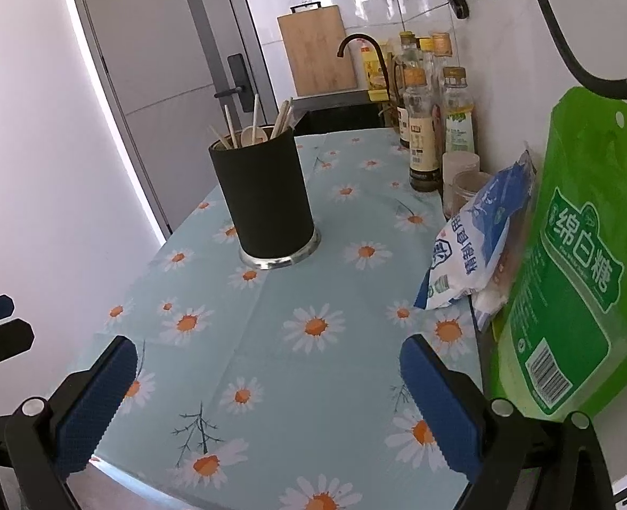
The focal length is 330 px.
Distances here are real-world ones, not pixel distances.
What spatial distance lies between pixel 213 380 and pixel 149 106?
1.61 meters

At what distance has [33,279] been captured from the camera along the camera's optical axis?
106.1cm

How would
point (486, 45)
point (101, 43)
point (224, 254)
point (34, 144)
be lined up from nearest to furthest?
point (486, 45) < point (224, 254) < point (34, 144) < point (101, 43)

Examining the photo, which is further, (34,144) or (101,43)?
(101,43)

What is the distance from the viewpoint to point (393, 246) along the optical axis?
419 millimetres

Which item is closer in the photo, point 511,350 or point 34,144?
point 511,350

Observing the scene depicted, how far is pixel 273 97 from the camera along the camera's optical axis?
1.31m

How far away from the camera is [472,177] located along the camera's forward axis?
0.36 m

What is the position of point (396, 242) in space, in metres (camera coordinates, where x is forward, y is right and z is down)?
(0.422, 0.109, -0.015)

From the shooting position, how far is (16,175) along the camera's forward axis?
37.47 inches

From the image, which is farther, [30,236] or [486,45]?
[30,236]

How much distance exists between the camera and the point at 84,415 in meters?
0.06

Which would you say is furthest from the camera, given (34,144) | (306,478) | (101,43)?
(101,43)

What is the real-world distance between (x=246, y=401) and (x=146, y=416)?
0.343 feet

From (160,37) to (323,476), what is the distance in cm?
170.1

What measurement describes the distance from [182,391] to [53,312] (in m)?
1.40

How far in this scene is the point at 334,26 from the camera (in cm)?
106.1

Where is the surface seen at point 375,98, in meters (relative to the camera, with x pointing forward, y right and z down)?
(1.166, 0.258, -0.605)

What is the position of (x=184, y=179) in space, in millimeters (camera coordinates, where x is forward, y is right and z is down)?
(1658, -701, -415)

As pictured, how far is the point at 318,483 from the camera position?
0.20 metres

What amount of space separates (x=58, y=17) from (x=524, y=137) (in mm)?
2015

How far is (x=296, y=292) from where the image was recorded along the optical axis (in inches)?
14.97

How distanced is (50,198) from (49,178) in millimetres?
97
